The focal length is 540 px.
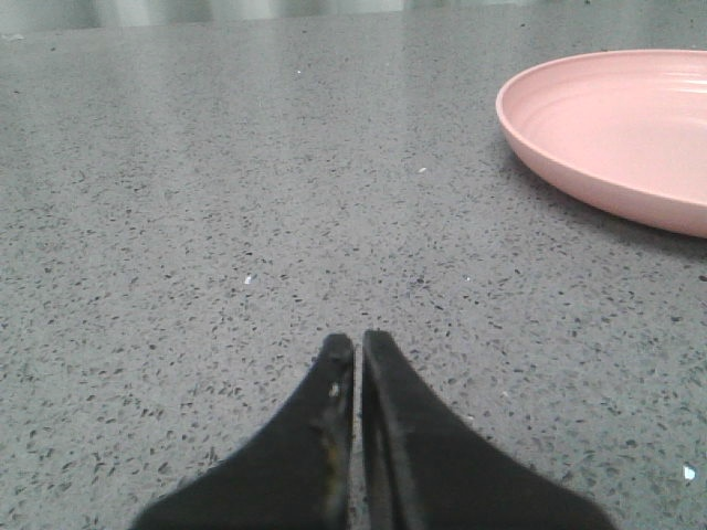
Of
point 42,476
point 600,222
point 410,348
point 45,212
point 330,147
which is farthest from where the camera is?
point 330,147

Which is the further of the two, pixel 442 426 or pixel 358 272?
pixel 358 272

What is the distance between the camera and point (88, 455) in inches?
6.09

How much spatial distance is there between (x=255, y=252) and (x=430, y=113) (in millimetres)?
179

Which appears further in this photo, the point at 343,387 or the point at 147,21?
the point at 147,21

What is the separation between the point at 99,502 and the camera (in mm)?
143

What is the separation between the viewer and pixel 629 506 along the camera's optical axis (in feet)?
0.45

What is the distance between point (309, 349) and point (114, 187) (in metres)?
0.17

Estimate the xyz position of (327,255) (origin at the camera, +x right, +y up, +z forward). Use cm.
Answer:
(-1.1, -0.5, 22.9)

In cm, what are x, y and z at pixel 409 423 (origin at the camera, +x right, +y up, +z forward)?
(0.8, -2.5, 7.6)

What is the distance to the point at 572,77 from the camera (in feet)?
1.11

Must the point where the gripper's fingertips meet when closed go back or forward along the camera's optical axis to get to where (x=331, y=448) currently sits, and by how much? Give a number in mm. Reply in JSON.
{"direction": "back", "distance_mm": 47}

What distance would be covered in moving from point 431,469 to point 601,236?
0.20 metres

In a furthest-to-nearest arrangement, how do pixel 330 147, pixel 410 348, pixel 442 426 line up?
pixel 330 147 > pixel 410 348 > pixel 442 426

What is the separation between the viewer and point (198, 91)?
0.41 meters

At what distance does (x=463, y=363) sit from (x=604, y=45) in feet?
1.31

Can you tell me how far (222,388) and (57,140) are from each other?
252mm

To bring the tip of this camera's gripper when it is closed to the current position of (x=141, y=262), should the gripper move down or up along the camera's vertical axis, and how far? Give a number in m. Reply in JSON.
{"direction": "up", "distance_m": 0.025}

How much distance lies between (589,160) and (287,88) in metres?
0.23

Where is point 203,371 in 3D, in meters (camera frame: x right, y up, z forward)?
(-0.049, -0.042, 0.179)

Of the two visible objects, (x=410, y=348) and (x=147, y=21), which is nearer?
(x=410, y=348)

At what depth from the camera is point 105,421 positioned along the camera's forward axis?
16.4 centimetres

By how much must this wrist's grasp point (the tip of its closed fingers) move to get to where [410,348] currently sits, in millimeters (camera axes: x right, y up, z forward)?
(19, -2, 67)

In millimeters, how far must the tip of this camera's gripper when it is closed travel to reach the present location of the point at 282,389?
61

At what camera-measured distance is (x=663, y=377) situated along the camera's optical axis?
169mm

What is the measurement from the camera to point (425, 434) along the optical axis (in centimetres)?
7.3

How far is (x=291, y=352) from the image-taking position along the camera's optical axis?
0.18 m
